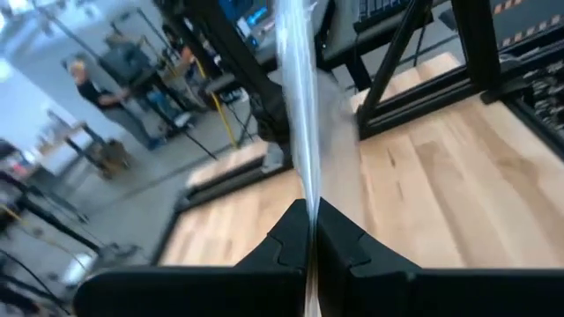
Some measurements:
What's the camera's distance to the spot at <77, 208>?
3.812 m
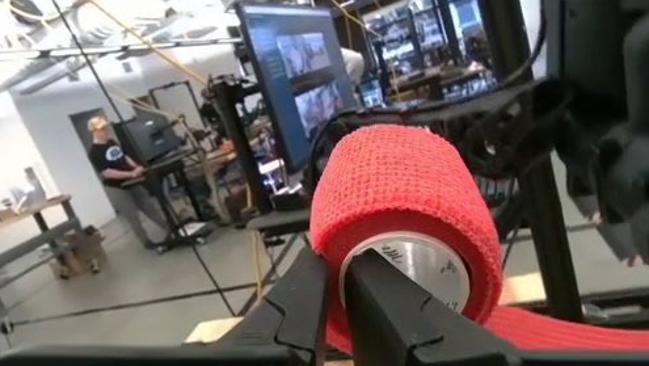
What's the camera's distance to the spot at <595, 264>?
2.118 m
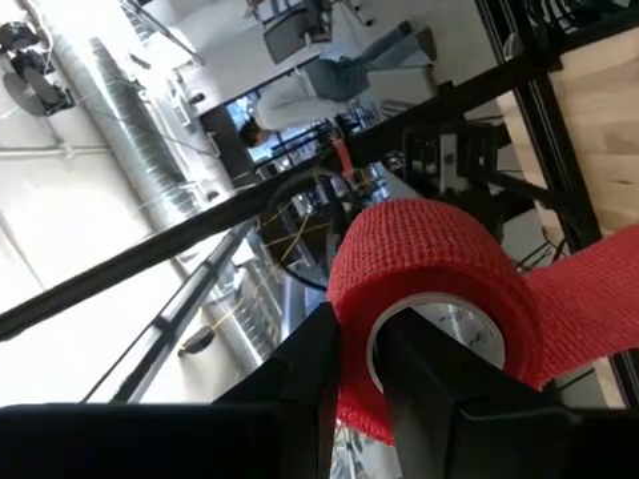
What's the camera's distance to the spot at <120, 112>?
3.986 m
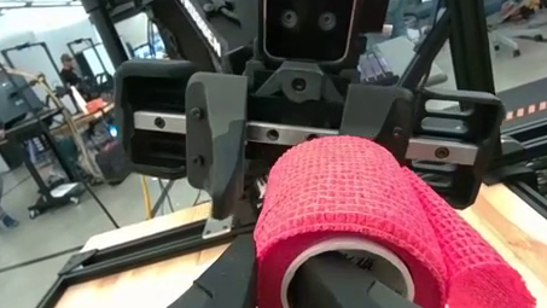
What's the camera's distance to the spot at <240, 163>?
0.153 m
